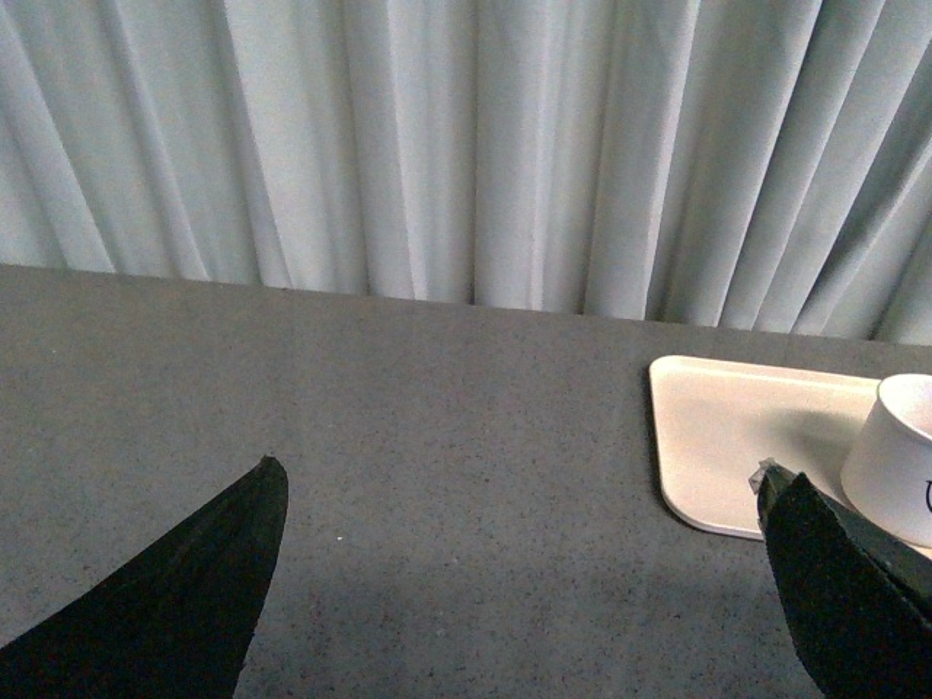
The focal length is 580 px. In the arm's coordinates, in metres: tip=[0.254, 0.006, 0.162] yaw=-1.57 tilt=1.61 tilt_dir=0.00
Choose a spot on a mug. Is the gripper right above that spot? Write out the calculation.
Mug: pixel (889, 465)
Where the gripper would land: below the picture
Error right in the picture ≈ 0.268 m
Error up in the picture ≈ 0.215 m
Picture right, in the arm's axes = (cos(yaw), sin(yaw)) = (cos(-1.57), sin(-1.57)) = (0.001, -1.000)
Picture up, in the arm's axes = (-sin(yaw), cos(yaw)) = (1.000, 0.001)
Move = error right × picture right + error up × picture up = 0.268 × (0.001, -1.000) + 0.215 × (1.000, 0.001) = (0.215, -0.268) m
Target = tip + move = (0.254, 0.006) + (0.215, -0.268) = (0.469, -0.262) m
Distance to move = √(0.215² + (-0.268)²) = 0.344 m
Lined up (within 0.02 m)? 0.344 ≥ 0.02, so no
